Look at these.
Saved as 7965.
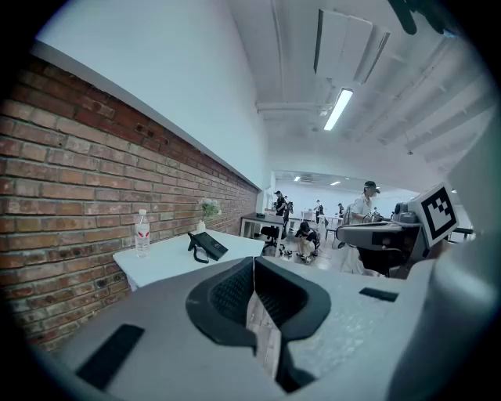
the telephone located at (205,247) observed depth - 0.581 metres
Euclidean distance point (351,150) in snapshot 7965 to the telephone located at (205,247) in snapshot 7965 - 4.442 metres
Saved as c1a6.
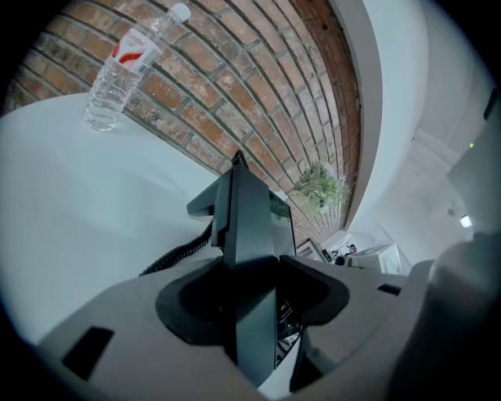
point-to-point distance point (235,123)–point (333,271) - 0.370 metres
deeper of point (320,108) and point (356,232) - Point (356,232)
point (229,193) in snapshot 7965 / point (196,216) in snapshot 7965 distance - 0.716 metres
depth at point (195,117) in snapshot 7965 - 0.635 metres
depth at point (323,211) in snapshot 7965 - 4.574 metres
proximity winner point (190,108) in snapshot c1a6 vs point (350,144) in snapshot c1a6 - Point (190,108) in snapshot c1a6
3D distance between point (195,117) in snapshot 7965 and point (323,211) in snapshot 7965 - 5.307 metres
